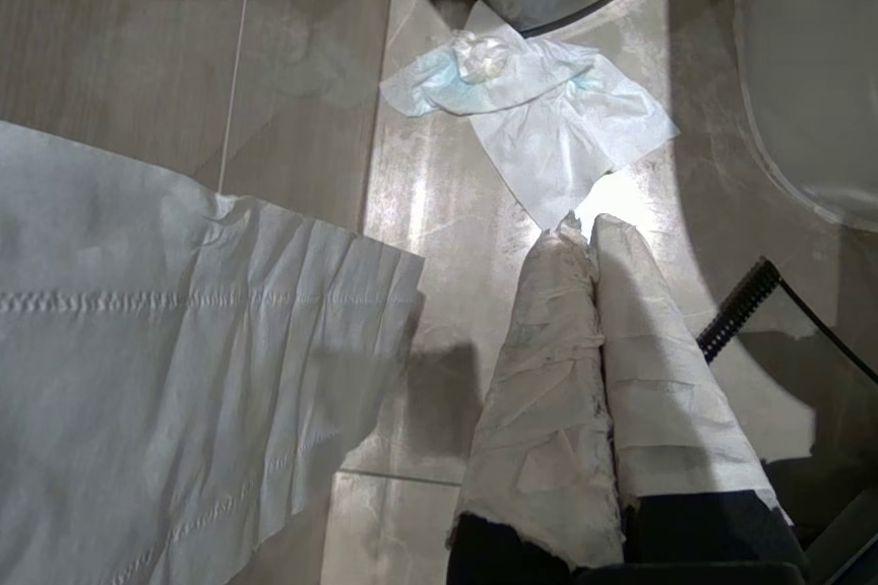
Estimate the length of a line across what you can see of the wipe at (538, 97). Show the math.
True size: about 13.5 cm
Edges: (490, 157), (580, 47)
Size in pixels = sqrt((580 - 490)^2 + (157 - 47)^2) = 142 px
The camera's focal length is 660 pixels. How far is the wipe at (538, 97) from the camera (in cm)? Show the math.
Depth = focal length * true size / size in pixels = 660 * 13.5 / 142 = 62.7 cm
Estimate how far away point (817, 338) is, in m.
0.62
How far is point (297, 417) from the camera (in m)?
0.21
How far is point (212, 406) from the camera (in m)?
0.15
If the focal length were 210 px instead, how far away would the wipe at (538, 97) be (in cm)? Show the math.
Depth = focal length * true size / size in pixels = 210 * 13.5 / 142 = 20.0 cm
